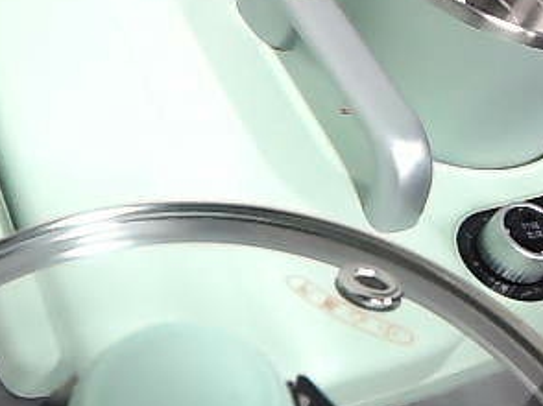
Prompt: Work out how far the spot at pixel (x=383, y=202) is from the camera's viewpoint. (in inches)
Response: Roughly 13.6 inches

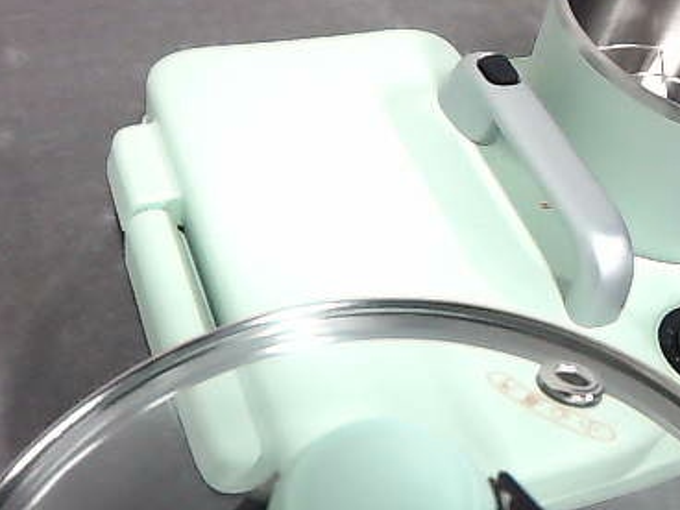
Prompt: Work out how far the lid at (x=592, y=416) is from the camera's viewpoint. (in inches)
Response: Roughly 7.2 inches

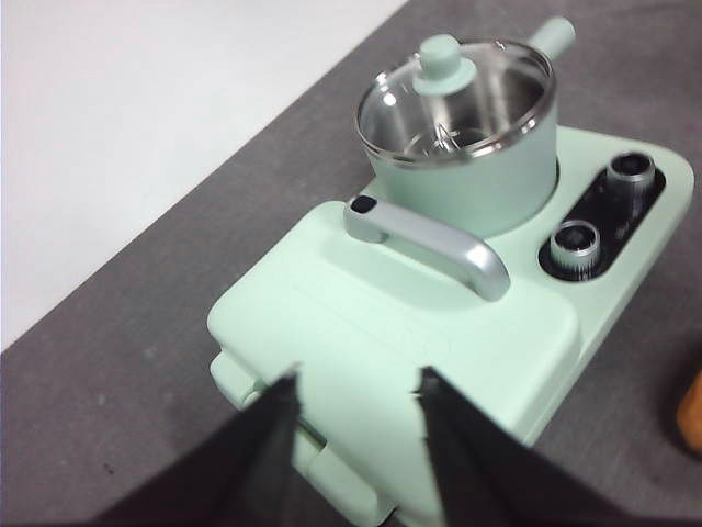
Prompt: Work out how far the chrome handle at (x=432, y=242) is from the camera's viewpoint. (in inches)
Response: Roughly 13.2 inches

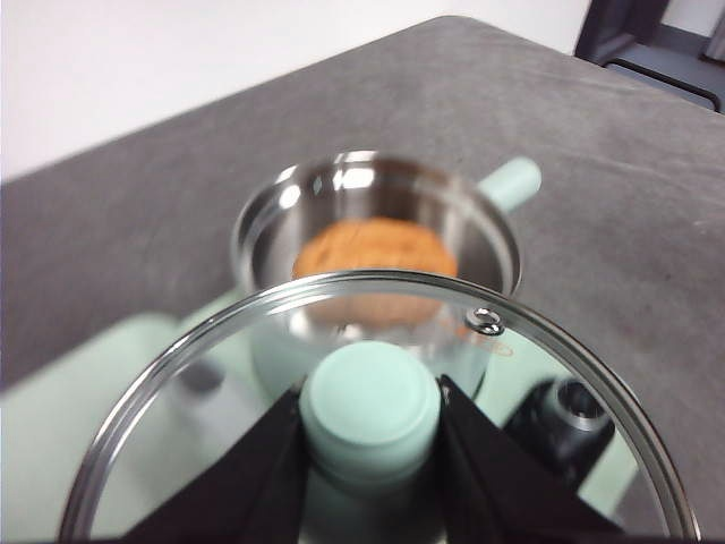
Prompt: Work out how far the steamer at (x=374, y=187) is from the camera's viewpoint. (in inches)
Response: Roughly 13.3 inches

